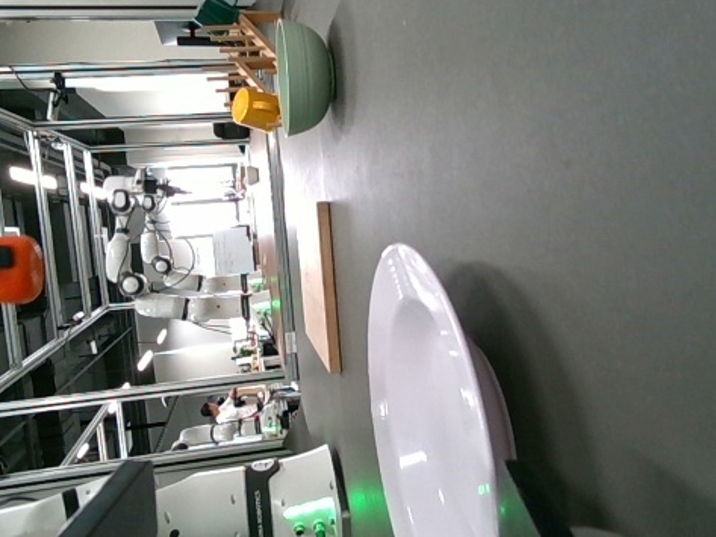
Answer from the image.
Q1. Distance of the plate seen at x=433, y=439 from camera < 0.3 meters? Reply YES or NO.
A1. NO.

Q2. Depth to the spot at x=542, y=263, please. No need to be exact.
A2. 24 centimeters.

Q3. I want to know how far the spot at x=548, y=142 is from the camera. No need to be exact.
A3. 23 centimeters.

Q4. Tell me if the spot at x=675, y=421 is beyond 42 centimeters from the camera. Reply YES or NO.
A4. NO.

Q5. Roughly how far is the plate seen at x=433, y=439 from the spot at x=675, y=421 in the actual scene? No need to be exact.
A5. 21 centimeters.

